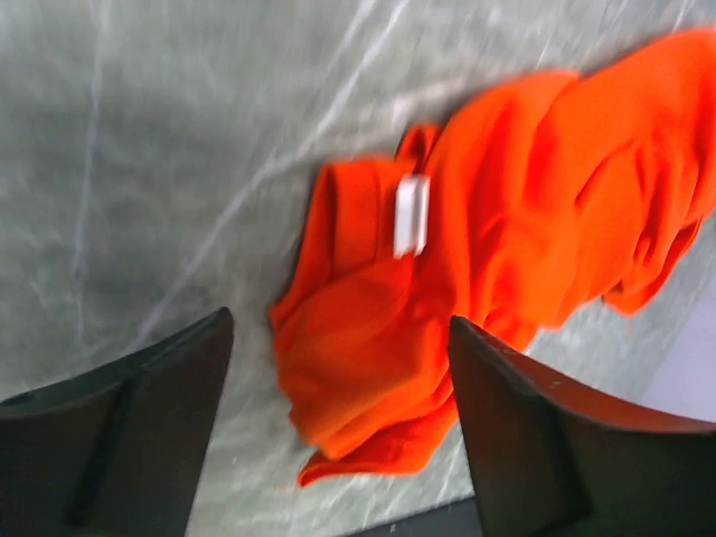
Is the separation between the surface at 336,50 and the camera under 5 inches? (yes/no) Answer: no
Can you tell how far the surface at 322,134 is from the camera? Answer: 6.7 inches
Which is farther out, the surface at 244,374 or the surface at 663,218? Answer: the surface at 663,218
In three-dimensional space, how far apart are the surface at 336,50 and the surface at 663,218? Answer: 10.8 inches
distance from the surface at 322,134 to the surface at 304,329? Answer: 3.0 inches
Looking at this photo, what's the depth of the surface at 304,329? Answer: 6.8 inches
